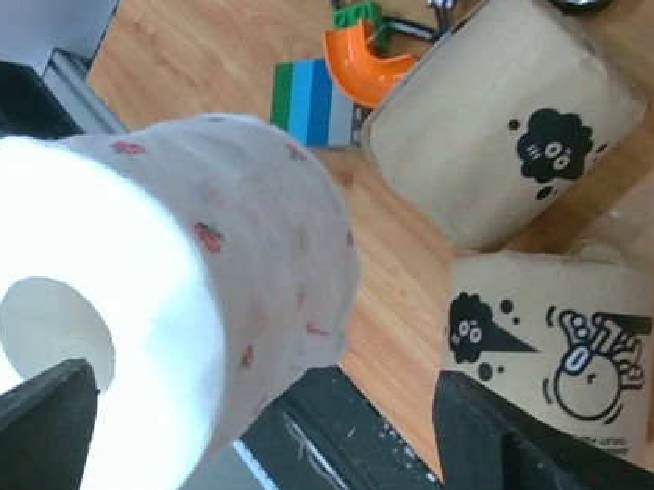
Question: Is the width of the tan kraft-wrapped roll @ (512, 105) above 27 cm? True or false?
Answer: false

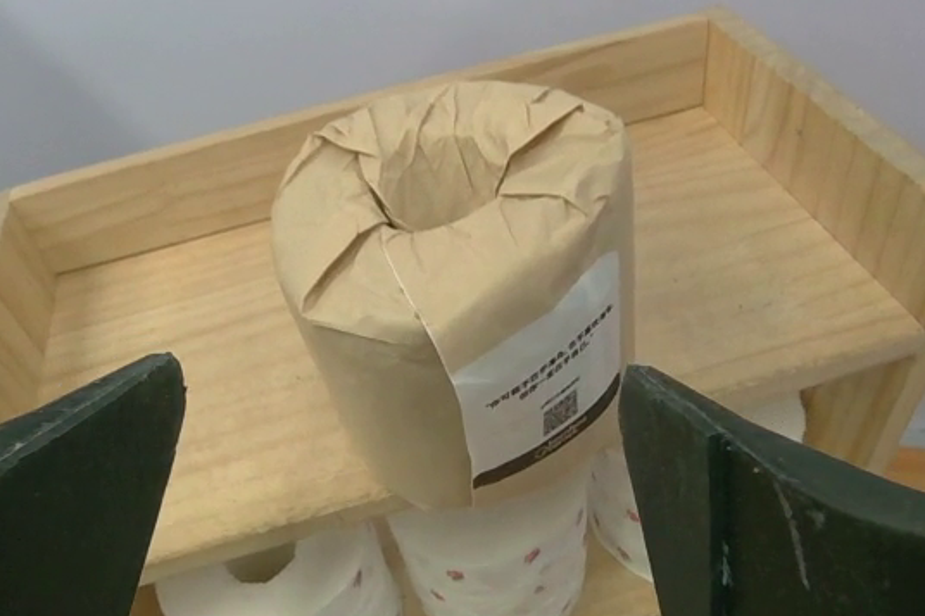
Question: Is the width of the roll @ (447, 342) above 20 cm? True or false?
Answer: false

